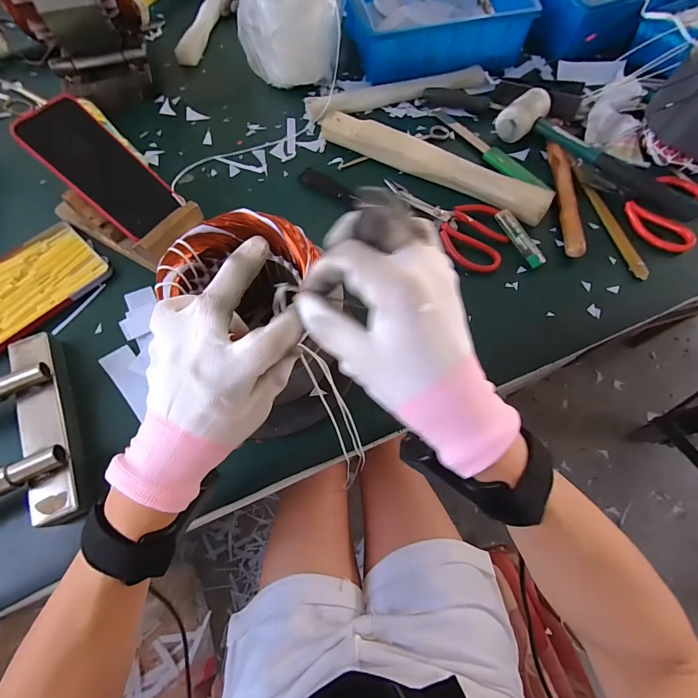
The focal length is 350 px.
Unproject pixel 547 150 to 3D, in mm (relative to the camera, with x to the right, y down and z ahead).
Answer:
(290, -290, 505)

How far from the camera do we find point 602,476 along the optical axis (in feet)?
3.289

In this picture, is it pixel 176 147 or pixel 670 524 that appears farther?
pixel 670 524

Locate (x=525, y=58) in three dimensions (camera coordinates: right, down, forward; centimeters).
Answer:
(29.4, -48.4, 57.5)

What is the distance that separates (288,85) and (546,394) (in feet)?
3.512

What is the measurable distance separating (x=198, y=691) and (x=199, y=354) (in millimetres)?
541

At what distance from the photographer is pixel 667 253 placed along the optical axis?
43.9cm

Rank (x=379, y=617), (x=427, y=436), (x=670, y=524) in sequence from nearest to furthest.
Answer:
(x=427, y=436) < (x=379, y=617) < (x=670, y=524)

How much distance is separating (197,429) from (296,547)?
14.40 inches

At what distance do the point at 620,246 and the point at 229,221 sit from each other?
47.7cm

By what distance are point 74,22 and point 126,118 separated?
11.9cm

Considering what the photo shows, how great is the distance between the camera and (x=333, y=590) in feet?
1.490

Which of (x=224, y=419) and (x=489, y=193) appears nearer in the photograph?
(x=224, y=419)

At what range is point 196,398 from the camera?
21.2cm

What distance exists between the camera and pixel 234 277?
0.199 metres

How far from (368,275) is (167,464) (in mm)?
167

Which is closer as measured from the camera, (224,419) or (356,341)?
(356,341)

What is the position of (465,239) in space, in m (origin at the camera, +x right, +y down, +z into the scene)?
(0.149, -0.140, 0.442)

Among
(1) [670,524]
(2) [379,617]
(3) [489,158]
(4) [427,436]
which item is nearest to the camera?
(4) [427,436]

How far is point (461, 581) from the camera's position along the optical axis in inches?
18.08

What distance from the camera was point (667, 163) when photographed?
477mm

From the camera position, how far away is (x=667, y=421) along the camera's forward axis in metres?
0.879

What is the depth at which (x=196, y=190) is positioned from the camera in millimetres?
490
